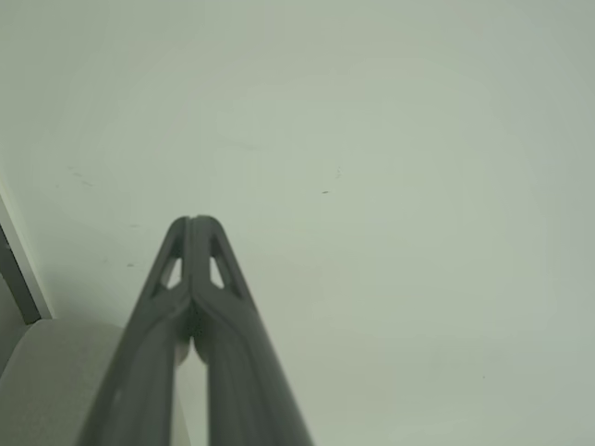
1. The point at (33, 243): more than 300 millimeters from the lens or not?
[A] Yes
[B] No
[A]
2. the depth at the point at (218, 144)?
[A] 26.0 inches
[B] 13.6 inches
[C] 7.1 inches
[A]
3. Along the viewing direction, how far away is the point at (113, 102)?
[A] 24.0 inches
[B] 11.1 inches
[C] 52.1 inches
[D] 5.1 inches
[A]
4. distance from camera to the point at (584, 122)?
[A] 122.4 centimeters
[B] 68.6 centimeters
[B]
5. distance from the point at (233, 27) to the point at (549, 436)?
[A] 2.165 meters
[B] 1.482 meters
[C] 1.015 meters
[C]
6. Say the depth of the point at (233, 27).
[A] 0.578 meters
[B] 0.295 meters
[A]
